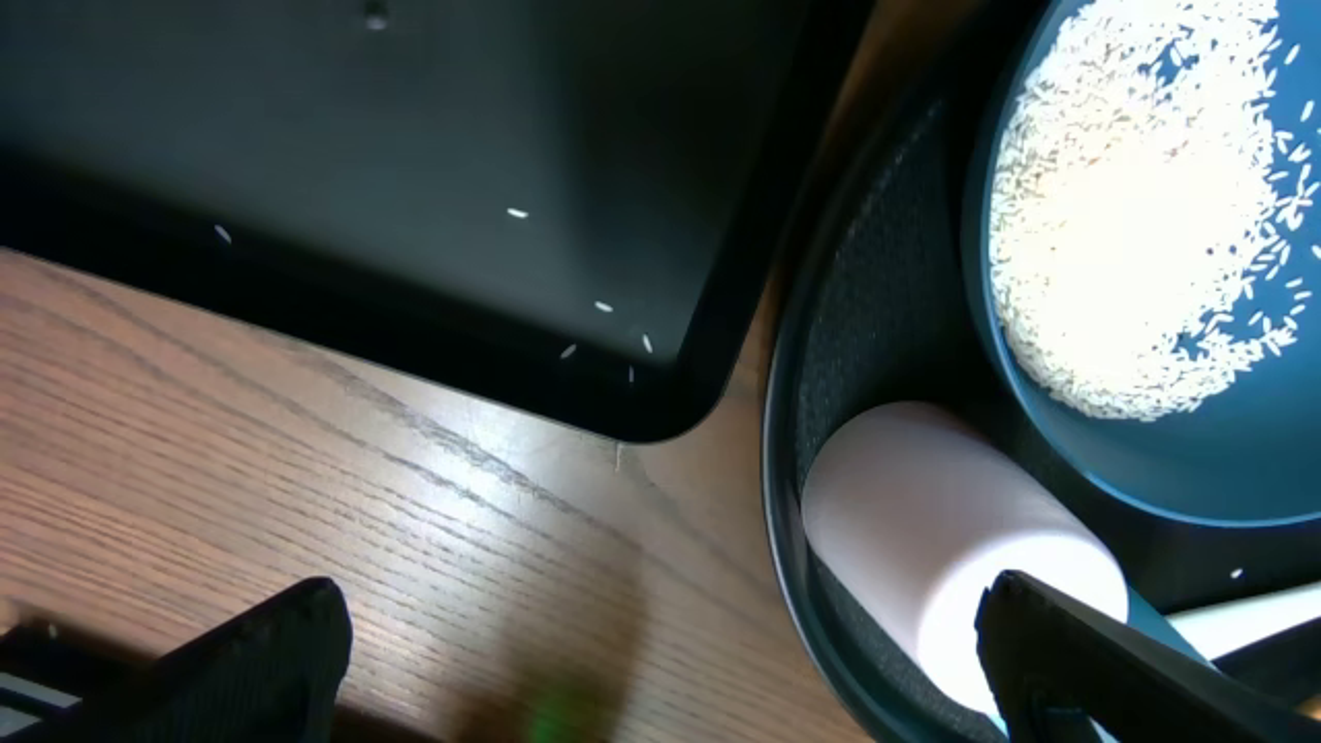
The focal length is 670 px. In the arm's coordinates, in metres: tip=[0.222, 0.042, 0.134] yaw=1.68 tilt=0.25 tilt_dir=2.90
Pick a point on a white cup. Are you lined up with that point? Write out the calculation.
White cup: pixel (929, 517)
Where the gripper would land: (628, 380)
Gap right in the image: about 0.081 m
Gap up in the image: about -0.025 m
Image right, in the arm's axes = (cos(yaw), sin(yaw)) = (cos(1.68), sin(1.68)) = (-0.109, 0.994)
Image up, in the arm's axes = (-sin(yaw), cos(yaw)) = (-0.994, -0.109)
Move = gap right * image right + gap up * image up = 0.081 * (-0.109, 0.994) + (-0.025) * (-0.994, -0.109) = (0.016, 0.083) m
Target = tip + move = (0.222, 0.042) + (0.016, 0.083) = (0.238, 0.125) m
Length of the move = sqrt(0.016^2 + 0.083^2) = 0.085 m
Lined up (within 0.02 m)? 0.085 >= 0.02, so no
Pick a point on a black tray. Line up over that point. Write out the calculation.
Black tray: pixel (135, 236)
Where the gripper would land: (628, 380)
Gap right in the image: about -0.158 m
Gap up in the image: about 0.048 m
Image right, in the arm's axes = (cos(yaw), sin(yaw)) = (cos(1.68), sin(1.68)) = (-0.109, 0.994)
Image up, in the arm's axes = (-sin(yaw), cos(yaw)) = (-0.994, -0.109)
Move = gap right * image right + gap up * image up = -0.158 * (-0.109, 0.994) + 0.048 * (-0.994, -0.109) = (-0.030, -0.162) m
Target = tip + move = (0.222, 0.042) + (-0.030, -0.162) = (0.192, -0.120) m
Length of the move = sqrt((-0.030)^2 + (-0.162)^2) = 0.165 m
Lined up before moving (within 0.02 m)? 0.165 >= 0.02, so no
